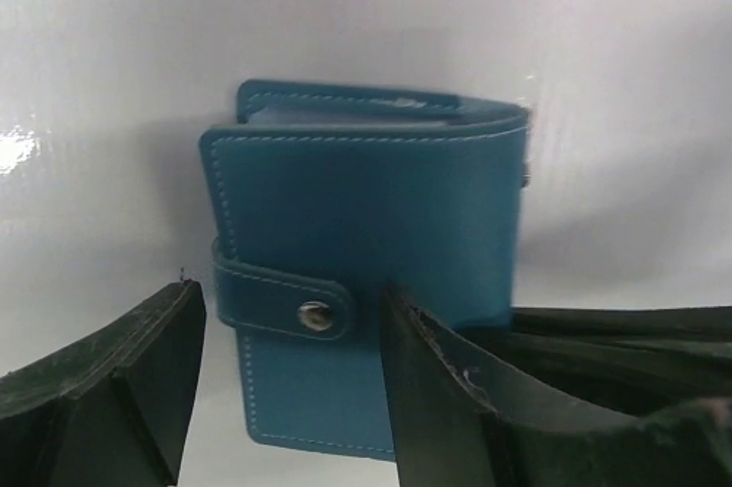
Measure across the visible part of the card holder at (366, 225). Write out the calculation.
Real size ≈ 11.1 cm
Edge pixels: (345, 456), (369, 86)
Size in pixels = √((369 − 345)² + (456 − 86)²) = 371 px
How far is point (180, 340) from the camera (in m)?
0.130
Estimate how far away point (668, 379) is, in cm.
12.2
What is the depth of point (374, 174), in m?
0.135
